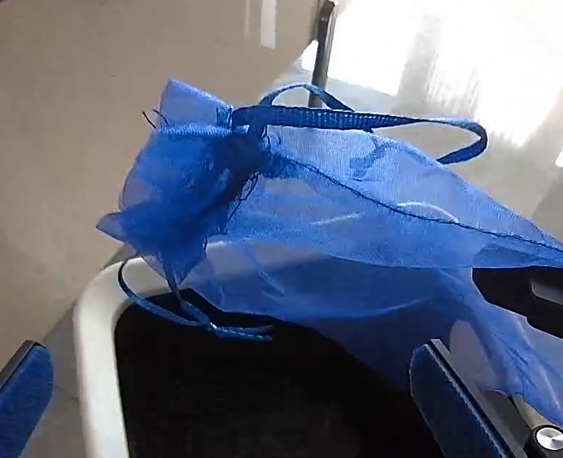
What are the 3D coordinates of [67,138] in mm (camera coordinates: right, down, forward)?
(-129, -55, 243)

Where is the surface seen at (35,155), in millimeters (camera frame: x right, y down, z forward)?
(-140, -43, 224)

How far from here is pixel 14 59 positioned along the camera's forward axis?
7.05 inches

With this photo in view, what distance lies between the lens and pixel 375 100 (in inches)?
31.94

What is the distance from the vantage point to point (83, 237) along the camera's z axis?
301mm

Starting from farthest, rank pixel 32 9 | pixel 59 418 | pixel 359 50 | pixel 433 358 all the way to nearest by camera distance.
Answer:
pixel 359 50, pixel 59 418, pixel 32 9, pixel 433 358

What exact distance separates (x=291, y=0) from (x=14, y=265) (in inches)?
15.96

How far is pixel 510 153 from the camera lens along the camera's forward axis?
74.3cm

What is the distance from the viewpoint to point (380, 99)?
0.817 meters

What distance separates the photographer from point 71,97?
0.231 meters

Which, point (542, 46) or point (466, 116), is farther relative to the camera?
point (542, 46)

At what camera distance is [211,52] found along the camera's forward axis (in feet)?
1.171

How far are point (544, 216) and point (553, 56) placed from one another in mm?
814

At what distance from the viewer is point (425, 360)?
0.359 ft

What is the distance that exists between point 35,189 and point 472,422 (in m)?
0.249

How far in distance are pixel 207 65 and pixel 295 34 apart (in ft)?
0.676

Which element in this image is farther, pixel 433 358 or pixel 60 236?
pixel 60 236
